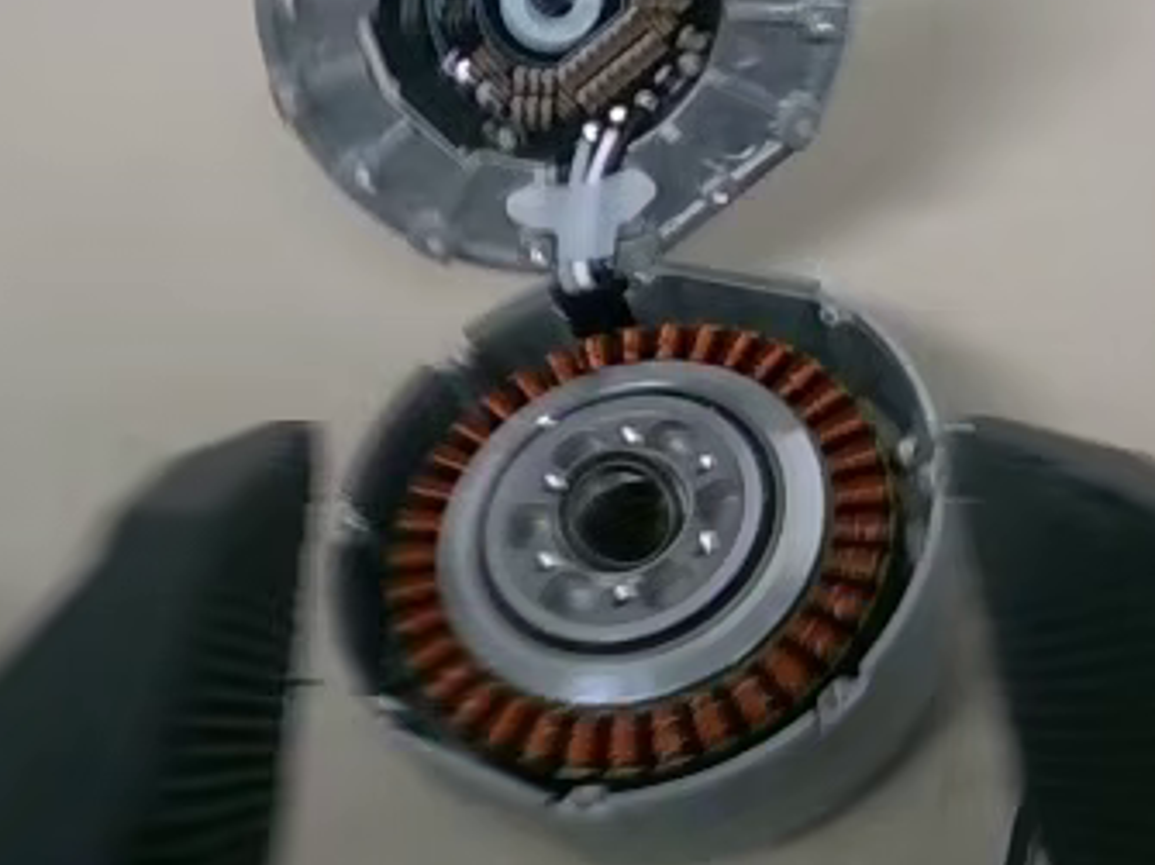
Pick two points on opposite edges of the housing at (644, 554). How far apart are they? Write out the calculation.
Actual size: about 8.0 cm
Opposite edges: (609, 335), (693, 855)
Size in pixels = sqrt((693 - 609)^2 + (855 - 335)^2) = 527 px
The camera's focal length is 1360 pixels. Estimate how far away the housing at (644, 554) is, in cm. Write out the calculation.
Distance = focal length * actual size / size in pixels = 1360 * 8.0 / 527 = 20.6 cm
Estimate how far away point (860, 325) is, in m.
0.199
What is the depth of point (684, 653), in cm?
17.6
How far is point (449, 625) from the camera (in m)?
0.195
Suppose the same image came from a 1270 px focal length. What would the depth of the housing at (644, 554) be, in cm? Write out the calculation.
Distance = focal length * actual size / size in pixels = 1270 * 8.0 / 527 = 19.3 cm
